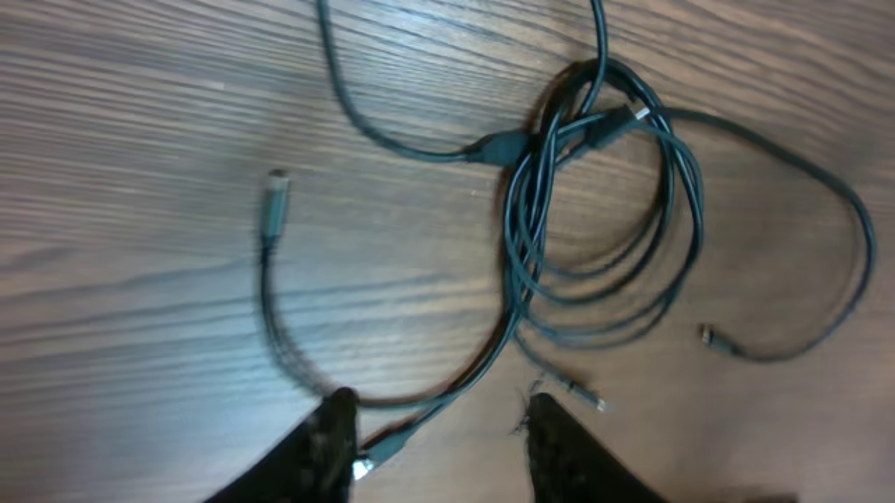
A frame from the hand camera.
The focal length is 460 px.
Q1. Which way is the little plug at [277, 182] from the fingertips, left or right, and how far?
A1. Left 8.1 cm

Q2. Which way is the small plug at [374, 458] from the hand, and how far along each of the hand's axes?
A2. Left 4.7 cm, then down 16.9 cm, then forward 12.7 cm

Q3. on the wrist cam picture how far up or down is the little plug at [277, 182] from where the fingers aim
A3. Up 0.7 cm

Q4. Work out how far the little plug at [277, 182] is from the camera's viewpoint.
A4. 21.5 cm

